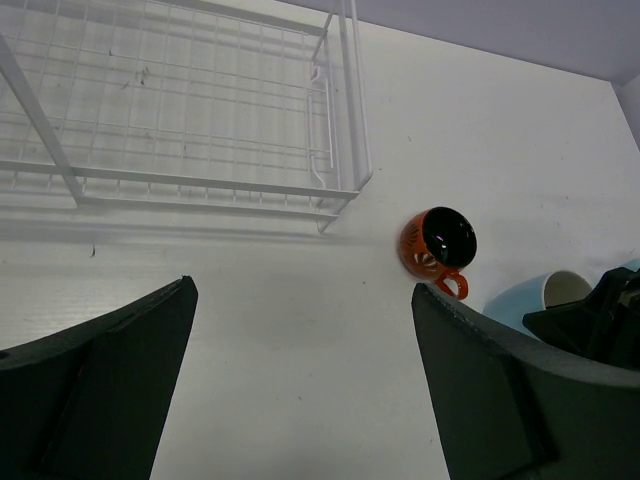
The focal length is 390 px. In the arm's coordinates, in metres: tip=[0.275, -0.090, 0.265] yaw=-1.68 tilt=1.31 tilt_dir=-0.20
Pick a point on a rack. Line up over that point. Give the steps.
Rack: at (178, 105)
Spot straight below the gripper: (225, 361)
Gap right in the image ~ -0.085 m
Gap up in the image ~ 0.279 m
Image right, in the arm's axes = (cos(yaw), sin(yaw)) = (cos(-1.68), sin(-1.68)) = (-0.109, -0.994)
Image up, in the arm's axes = (-sin(yaw), cos(yaw)) = (0.994, -0.109)
Move = gap right * image right + gap up * image up = -0.085 * (-0.109, -0.994) + 0.279 * (0.994, -0.109) = (0.287, 0.054) m
Target = tip + move = (0.275, -0.090) + (0.287, 0.054) = (0.562, -0.036) m
Distance to move = sqrt(0.287**2 + 0.054**2) = 0.292 m
Lined up to begin with (within 0.02 m)? 0.292 >= 0.02, so no
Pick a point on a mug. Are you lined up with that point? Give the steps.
Mug: at (432, 230)
Spot straight below the gripper: (225, 361)
Gap right in the image ~ 0.226 m
Gap up in the image ~ 0.161 m
Image right, in the arm's axes = (cos(yaw), sin(yaw)) = (cos(-1.68), sin(-1.68)) = (-0.109, -0.994)
Image up, in the arm's axes = (-sin(yaw), cos(yaw)) = (0.994, -0.109)
Move = gap right * image right + gap up * image up = 0.226 * (-0.109, -0.994) + 0.161 * (0.994, -0.109) = (0.135, -0.242) m
Target = tip + move = (0.275, -0.090) + (0.135, -0.242) = (0.410, -0.332) m
Distance to move = sqrt(0.135**2 + (-0.242)**2) = 0.277 m
Lined up (within 0.02 m)? 0.277 >= 0.02, so no
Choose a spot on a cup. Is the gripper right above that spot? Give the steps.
Cup: at (554, 289)
Spot straight below the gripper: (225, 361)
Gap right in the image ~ 0.334 m
Gap up in the image ~ 0.082 m
Image right, in the arm's axes = (cos(yaw), sin(yaw)) = (cos(-1.68), sin(-1.68)) = (-0.109, -0.994)
Image up, in the arm's axes = (-sin(yaw), cos(yaw)) = (0.994, -0.109)
Move = gap right * image right + gap up * image up = 0.334 * (-0.109, -0.994) + 0.082 * (0.994, -0.109) = (0.045, -0.341) m
Target = tip + move = (0.275, -0.090) + (0.045, -0.341) = (0.320, -0.431) m
Distance to move = sqrt(0.045**2 + (-0.341)**2) = 0.344 m
Lined up (within 0.02 m)? 0.344 >= 0.02, so no
